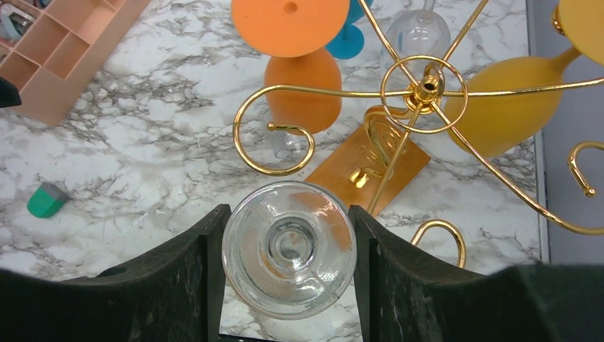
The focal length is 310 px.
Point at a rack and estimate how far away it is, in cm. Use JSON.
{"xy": [51, 63], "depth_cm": 52.8}
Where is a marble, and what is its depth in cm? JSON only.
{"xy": [141, 159], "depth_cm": 54.3}
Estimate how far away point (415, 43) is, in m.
0.300
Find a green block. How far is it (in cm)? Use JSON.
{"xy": [49, 199], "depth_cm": 51.2}
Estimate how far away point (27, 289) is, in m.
0.040
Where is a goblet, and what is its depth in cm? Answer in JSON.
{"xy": [288, 240], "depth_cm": 12.8}
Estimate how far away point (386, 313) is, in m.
0.081
